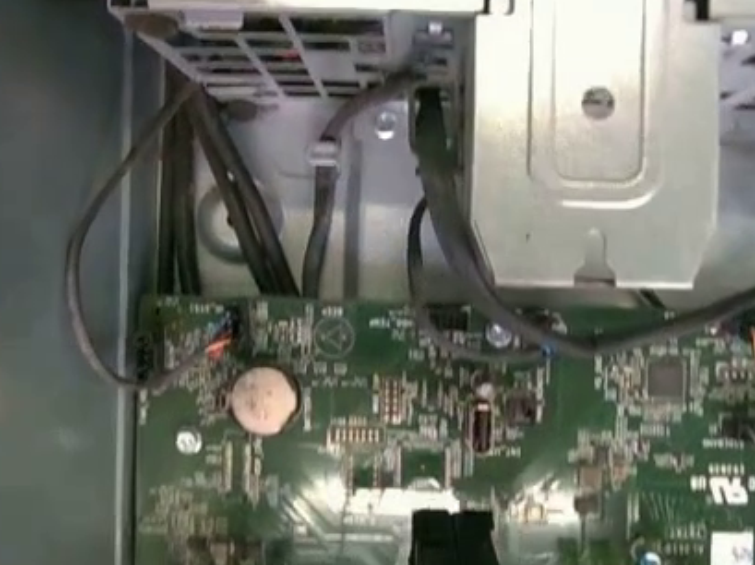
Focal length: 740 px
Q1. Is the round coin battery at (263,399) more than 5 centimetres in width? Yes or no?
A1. No.

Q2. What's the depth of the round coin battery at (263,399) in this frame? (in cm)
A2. ~21.8 centimetres.

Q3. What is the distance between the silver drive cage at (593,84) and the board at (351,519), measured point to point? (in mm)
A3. ~150 millimetres.

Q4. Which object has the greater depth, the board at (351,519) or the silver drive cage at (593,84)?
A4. The board.

